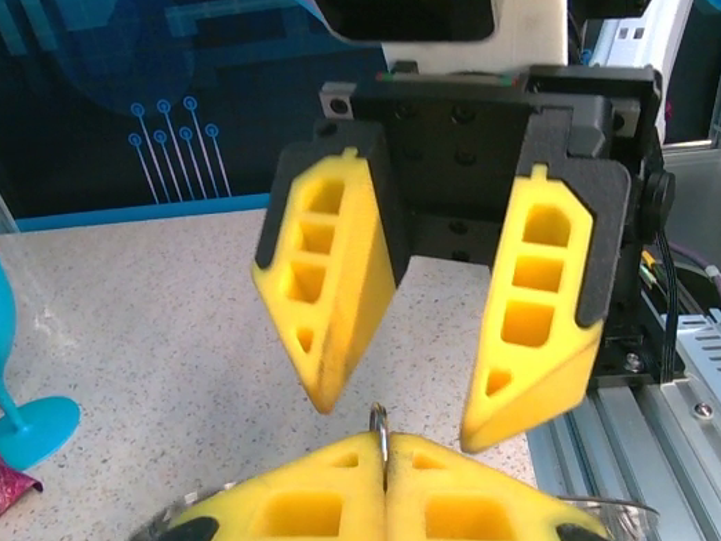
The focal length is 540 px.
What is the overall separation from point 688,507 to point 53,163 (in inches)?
32.68

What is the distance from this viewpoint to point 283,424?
38.1 centimetres

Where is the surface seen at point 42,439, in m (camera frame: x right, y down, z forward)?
(-0.235, 0.125, 0.401)

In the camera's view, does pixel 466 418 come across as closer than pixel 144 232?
Yes

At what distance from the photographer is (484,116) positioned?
0.141m

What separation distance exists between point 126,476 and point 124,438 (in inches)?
1.44

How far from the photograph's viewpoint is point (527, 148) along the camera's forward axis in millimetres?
129

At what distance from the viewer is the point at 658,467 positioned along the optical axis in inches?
12.09

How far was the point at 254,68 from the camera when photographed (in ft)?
2.214

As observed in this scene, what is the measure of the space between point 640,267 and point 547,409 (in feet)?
1.244

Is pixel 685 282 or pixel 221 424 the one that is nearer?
pixel 221 424

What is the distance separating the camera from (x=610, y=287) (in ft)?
0.374

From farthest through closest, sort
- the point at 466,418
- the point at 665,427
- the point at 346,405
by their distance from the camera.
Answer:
the point at 346,405
the point at 665,427
the point at 466,418

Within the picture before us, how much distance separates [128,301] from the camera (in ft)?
1.820

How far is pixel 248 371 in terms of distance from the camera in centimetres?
43.4

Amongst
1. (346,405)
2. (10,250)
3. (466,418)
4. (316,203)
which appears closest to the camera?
(466,418)

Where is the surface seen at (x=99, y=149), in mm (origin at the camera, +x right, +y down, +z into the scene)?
(-361, -167, 752)

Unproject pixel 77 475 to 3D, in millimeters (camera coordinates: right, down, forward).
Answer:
(-193, 140, 370)

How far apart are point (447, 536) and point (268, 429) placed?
325 mm

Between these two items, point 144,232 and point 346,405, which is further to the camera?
point 144,232

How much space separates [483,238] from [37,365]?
46.0 centimetres

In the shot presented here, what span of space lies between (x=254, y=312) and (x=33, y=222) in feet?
1.647

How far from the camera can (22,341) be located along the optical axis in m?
0.520
